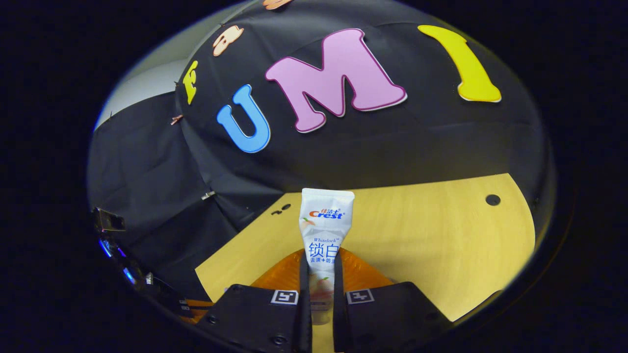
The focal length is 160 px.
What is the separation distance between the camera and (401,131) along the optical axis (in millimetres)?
369

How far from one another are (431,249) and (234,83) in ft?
2.897

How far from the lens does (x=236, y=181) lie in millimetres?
873

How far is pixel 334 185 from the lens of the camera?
660 millimetres

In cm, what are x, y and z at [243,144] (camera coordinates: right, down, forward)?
(-34.3, -19.5, 67.9)

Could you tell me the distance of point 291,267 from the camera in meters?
0.101

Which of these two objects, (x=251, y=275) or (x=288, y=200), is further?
(x=288, y=200)

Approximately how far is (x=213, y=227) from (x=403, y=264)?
1155 mm

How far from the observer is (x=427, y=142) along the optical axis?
1.142 ft

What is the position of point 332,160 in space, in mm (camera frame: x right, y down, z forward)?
(63, -83, 563)

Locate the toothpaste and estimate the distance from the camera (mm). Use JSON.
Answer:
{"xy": [324, 231], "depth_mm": 131}

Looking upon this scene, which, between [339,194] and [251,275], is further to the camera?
[251,275]

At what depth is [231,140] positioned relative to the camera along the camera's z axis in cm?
68.8

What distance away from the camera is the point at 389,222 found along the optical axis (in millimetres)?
390

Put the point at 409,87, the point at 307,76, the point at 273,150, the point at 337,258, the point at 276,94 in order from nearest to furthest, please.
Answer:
the point at 337,258 → the point at 409,87 → the point at 307,76 → the point at 276,94 → the point at 273,150

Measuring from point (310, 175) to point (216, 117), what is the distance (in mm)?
583

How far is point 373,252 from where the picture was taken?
1.052 feet

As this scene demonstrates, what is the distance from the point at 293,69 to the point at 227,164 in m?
0.712
